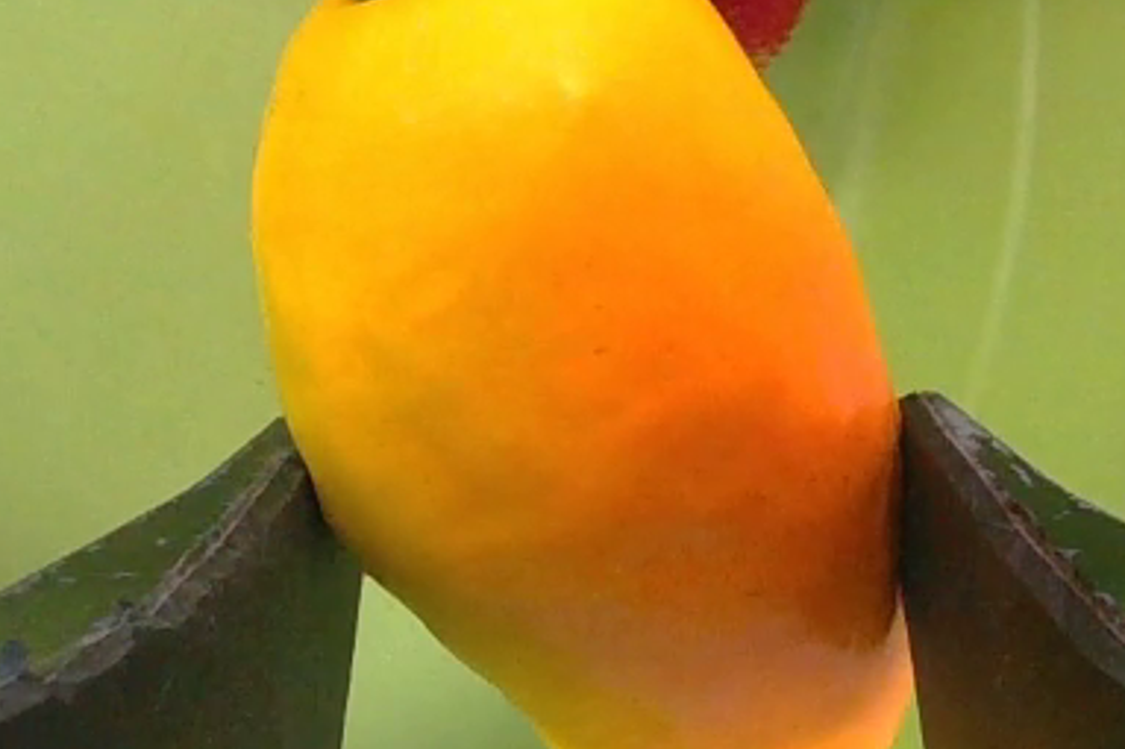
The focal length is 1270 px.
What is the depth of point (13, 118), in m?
0.175
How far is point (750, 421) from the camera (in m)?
0.113
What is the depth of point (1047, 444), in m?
0.219
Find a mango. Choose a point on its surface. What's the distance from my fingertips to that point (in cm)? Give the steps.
Where the fingertips would meet: at (634, 415), depth ~ 14.9 cm
Mango: at (559, 298), depth ~ 10.2 cm
Ahead = object depth - fingertip depth = 10.2 - 14.9 = -4.7 cm
Right of the fingertips ~ -0.6 cm
Down from the fingertips ~ -1.5 cm
Distance = sqrt(ahead**2 + right**2 + down**2) = sqrt((-4.7)**2 + (-0.6)**2 + (-1.5)**2) = 5.0 cm
